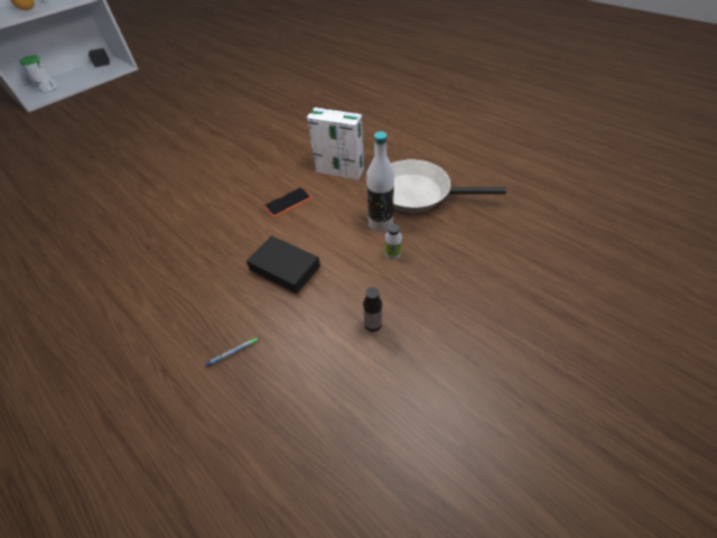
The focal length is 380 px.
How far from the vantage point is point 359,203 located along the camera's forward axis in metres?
1.25

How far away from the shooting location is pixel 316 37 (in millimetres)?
2136

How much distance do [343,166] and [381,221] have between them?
0.969 feet

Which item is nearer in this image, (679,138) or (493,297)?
(493,297)

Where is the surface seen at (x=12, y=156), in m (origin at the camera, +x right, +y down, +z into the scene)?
(-1.366, -0.445, 1.517)

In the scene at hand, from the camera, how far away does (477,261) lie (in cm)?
107.0

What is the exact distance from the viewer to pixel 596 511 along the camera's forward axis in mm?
692

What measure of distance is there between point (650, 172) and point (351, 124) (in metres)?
1.01

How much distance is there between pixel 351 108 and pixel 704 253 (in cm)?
130.6

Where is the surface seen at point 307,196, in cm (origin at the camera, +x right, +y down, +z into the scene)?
(-16.8, -23.9, 126.7)

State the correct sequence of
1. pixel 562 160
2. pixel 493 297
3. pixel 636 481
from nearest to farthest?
pixel 636 481 → pixel 493 297 → pixel 562 160

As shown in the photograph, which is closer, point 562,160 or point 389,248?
point 389,248

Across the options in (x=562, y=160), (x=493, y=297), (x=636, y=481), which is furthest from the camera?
(x=562, y=160)

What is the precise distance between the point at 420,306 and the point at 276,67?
1549 millimetres

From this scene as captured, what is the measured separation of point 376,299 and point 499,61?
1592 millimetres

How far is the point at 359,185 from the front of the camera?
1304 millimetres

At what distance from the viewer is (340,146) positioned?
4.076 ft

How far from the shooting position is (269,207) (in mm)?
1240

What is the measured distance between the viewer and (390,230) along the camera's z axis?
1.01 metres

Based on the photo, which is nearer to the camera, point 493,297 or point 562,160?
point 493,297

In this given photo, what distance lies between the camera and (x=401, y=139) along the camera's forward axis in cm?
146.6

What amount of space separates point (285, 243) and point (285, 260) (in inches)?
2.49

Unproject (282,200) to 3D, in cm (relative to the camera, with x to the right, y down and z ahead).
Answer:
(-24.9, -22.7, 126.2)
